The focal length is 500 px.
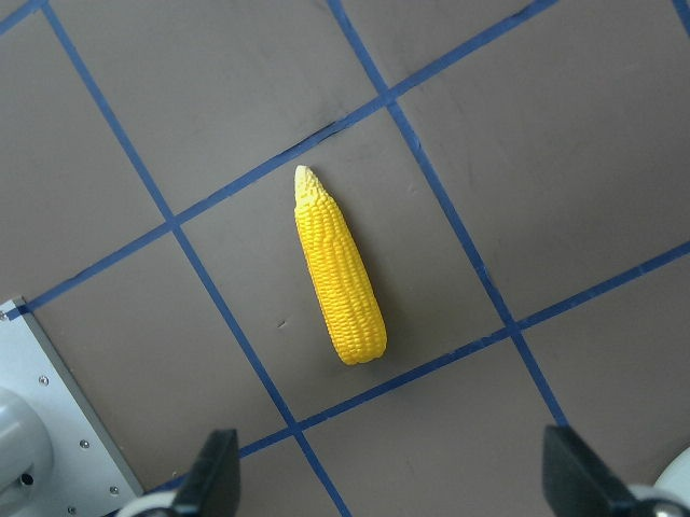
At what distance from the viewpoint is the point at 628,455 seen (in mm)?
467

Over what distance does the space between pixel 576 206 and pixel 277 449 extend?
1.224ft

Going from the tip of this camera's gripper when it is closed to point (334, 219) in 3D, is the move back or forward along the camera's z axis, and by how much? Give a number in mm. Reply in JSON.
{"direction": "forward", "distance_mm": 269}

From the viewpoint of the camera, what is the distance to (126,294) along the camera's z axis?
50.5 cm

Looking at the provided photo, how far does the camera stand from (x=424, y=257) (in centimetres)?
46.0

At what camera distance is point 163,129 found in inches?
18.52

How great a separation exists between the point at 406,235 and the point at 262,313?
0.161 m

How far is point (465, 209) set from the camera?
0.448m

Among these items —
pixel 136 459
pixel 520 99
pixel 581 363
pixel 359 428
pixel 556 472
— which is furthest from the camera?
pixel 136 459

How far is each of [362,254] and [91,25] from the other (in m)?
0.331

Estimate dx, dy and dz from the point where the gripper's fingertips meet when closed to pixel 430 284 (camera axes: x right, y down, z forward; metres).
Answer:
(0.063, -0.033, 0.303)

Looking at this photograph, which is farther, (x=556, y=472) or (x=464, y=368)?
(x=464, y=368)

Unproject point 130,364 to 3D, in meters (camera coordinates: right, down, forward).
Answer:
(-0.227, 0.111, 0.518)

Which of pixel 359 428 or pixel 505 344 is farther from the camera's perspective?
pixel 359 428

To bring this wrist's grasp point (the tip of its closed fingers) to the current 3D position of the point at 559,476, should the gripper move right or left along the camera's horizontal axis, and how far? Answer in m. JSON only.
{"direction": "right", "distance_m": 0.045}

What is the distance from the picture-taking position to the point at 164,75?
0.462m

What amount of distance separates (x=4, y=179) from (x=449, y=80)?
1.461ft

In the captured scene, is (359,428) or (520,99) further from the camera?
(359,428)

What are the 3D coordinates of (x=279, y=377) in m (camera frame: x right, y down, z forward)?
(-0.070, 0.120, 0.500)

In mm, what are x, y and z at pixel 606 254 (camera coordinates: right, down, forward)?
(226, -2, 439)

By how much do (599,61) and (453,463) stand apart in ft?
1.277

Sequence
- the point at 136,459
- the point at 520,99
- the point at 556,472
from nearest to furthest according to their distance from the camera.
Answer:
the point at 556,472, the point at 520,99, the point at 136,459

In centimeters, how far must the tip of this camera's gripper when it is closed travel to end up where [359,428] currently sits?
35.6

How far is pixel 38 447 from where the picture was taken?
1.730 ft

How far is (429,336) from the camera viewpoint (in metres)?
0.473

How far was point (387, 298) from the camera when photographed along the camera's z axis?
1.547 feet

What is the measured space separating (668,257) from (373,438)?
319 millimetres
